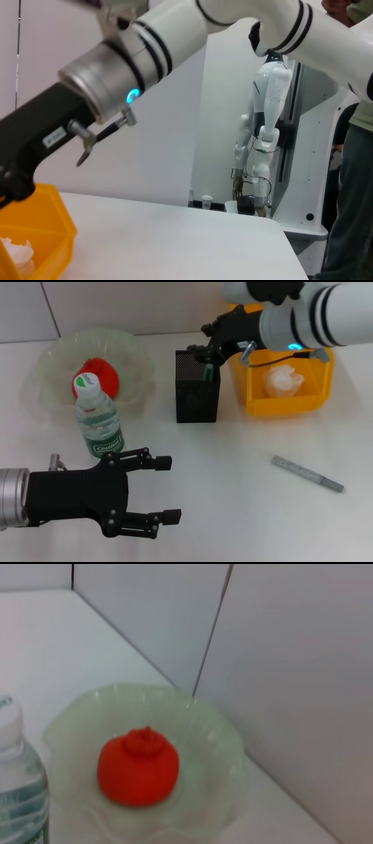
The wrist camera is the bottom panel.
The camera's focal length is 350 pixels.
In reality, the orange at 137,766 is 8.4 cm wide.
The camera sees the bottle at 17,783 at a depth of 21.8 cm.
